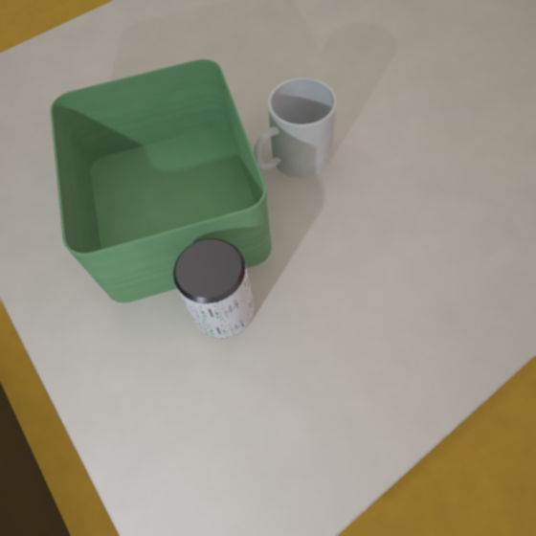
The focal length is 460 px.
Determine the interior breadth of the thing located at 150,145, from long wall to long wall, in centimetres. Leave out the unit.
21.3
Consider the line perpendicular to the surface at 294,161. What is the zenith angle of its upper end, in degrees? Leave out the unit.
89
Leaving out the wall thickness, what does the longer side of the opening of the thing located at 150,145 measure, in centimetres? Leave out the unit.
24.5
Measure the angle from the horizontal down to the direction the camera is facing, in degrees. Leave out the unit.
62
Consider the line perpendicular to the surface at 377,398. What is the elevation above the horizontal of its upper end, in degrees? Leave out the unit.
90
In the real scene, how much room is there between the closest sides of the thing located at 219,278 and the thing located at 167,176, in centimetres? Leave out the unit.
1.0
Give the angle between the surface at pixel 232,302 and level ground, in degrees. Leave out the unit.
90
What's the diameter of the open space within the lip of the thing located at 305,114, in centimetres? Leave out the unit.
7.9
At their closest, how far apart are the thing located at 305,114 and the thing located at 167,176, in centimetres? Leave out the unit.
0.8
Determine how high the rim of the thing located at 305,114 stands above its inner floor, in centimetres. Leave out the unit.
9.3
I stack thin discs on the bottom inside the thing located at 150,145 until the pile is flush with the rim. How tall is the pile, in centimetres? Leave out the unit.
11.8
